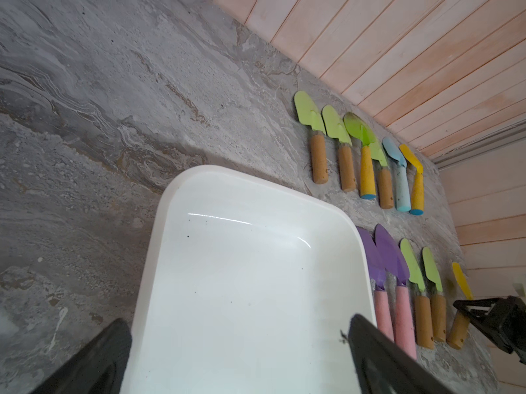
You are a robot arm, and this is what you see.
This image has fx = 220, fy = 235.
Q: lateral offset of the shovel at x=309, y=117 from the end effector's fingertips. Answer in centimetres. Positive means left.
Answer: -12.2
how far forward must the claw go to be level with the shovel at x=309, y=117
Answer in centimetres.
Answer: 34.3
The shovel at x=309, y=117 - up or down from the gripper axis in the wrist image?
Answer: up
